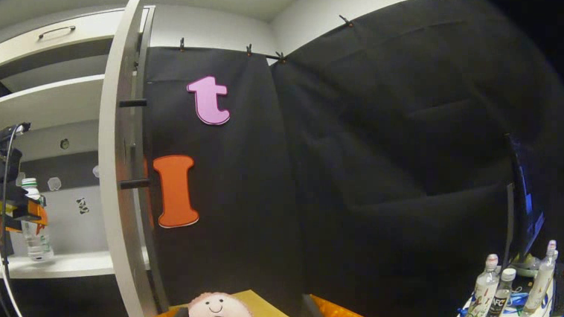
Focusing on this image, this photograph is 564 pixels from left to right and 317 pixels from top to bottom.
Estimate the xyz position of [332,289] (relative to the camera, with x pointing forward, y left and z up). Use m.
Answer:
(0.906, -0.256, -0.642)

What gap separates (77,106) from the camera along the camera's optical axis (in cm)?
45.4

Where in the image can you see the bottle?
[36, 231]

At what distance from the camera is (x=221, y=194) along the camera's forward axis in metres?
0.901

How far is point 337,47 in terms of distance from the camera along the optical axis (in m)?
0.997

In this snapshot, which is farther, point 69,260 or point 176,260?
point 176,260

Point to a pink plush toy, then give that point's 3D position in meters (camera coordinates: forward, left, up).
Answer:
(221,315), at (0.589, 0.176, -0.565)

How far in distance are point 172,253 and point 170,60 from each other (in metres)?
0.961

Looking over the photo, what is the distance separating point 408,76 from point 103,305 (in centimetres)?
134.5

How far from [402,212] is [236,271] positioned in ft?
2.334

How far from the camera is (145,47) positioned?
435mm

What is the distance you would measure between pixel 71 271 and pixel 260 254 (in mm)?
769

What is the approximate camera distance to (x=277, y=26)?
2012mm

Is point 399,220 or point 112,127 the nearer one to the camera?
point 112,127

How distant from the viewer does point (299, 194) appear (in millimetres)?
1100

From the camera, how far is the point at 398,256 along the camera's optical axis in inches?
29.16

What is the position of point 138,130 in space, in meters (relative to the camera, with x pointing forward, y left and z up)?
(0.366, 0.247, 0.067)

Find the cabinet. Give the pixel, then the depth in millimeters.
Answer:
(57, 265), 288 millimeters

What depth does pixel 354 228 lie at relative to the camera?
0.896 meters

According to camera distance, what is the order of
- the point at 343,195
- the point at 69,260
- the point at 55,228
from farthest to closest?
1. the point at 343,195
2. the point at 55,228
3. the point at 69,260
